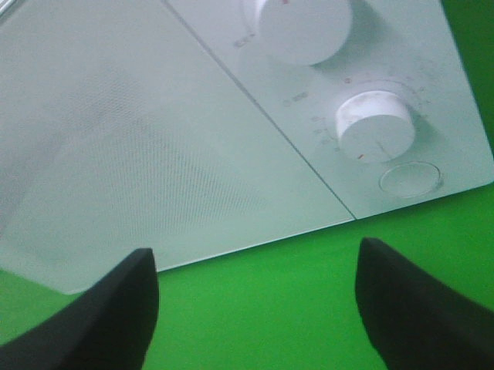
In the left-right direction, how far is the dials from the fingers?
Answer: 2.5 inches to the right, more or less.
Would moving the gripper 2.1 inches in its pointing direction leave it still before the dials?
Answer: Yes
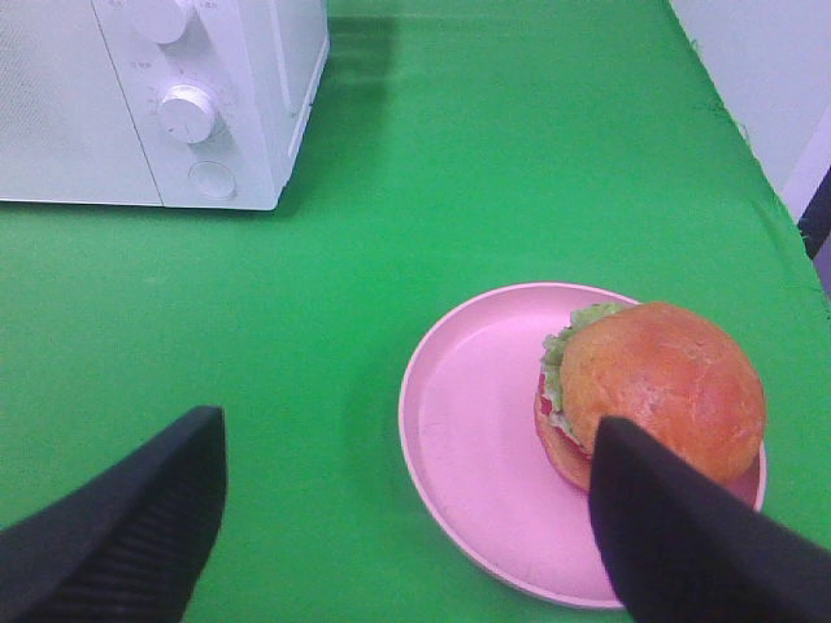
In the left-right direction, how far is the burger from the fingers?
Answer: 4.7 inches to the right, more or less.
Would moving the gripper 3 inches in its pointing direction leave it still before the burger?
Answer: Yes
